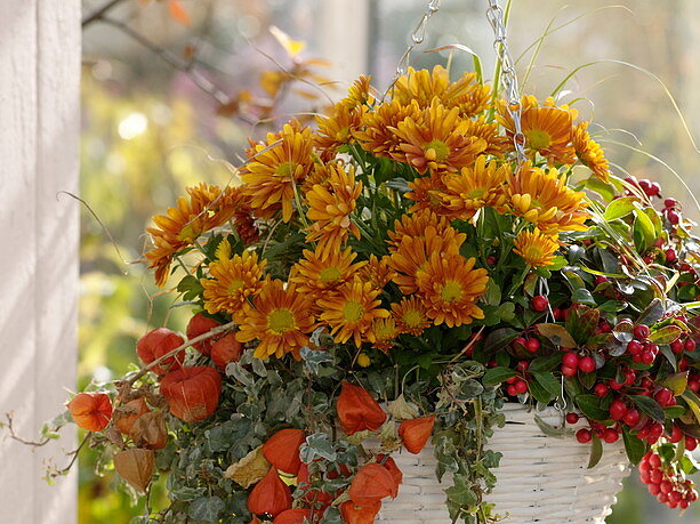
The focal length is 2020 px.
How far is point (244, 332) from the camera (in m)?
1.296
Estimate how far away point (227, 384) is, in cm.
135.2
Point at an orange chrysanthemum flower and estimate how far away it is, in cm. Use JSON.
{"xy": [188, 224], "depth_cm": 134.3}
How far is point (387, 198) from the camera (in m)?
1.327
